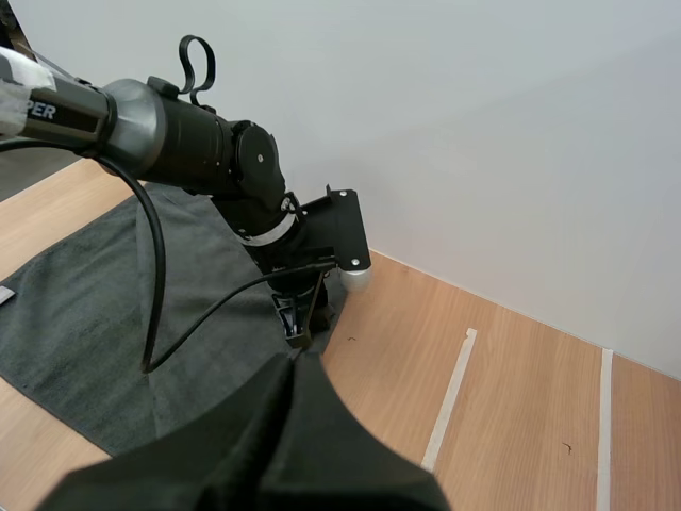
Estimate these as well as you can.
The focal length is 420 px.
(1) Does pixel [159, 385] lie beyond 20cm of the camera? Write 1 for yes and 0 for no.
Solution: 1
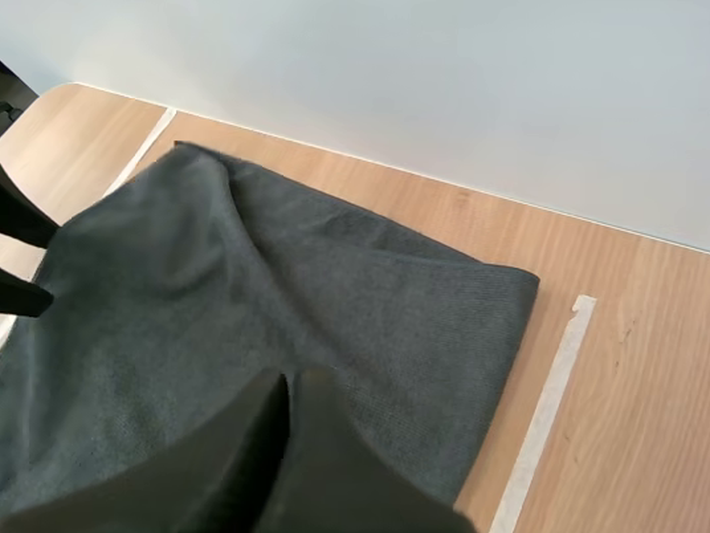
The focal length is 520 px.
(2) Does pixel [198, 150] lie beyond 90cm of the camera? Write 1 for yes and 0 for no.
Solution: 0
